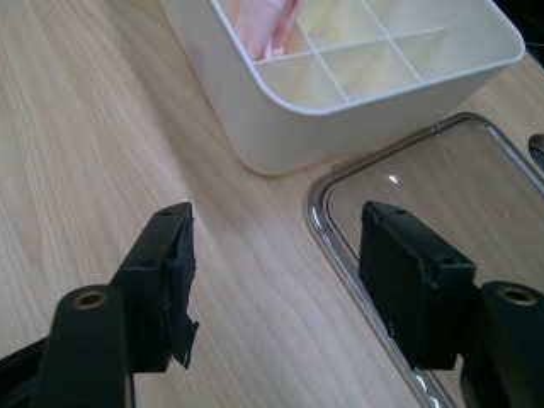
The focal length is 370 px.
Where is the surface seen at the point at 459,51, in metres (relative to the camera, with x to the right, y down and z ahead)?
(0.141, -0.115, 0.288)

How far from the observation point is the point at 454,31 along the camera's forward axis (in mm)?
287

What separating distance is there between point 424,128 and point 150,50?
216 millimetres

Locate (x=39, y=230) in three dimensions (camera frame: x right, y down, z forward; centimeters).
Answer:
(-12.5, 1.4, 19.0)

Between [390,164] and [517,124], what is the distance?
151 mm

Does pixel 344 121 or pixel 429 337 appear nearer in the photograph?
pixel 429 337

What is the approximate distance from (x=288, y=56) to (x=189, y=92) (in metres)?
0.075

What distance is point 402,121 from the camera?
0.829 ft

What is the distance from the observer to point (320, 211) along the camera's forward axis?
24.2 cm

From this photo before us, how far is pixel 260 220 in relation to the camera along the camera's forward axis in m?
0.231

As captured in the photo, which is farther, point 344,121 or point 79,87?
point 79,87

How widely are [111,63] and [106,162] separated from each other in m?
0.078

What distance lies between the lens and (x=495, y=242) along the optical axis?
276 millimetres

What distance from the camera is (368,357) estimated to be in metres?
0.215

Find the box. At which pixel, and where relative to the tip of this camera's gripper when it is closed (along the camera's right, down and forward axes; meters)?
(328, 109), offset (0.026, -0.051, 0.065)

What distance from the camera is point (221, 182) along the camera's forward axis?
23.4cm

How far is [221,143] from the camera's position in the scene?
24.6 centimetres

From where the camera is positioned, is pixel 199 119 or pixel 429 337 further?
pixel 199 119
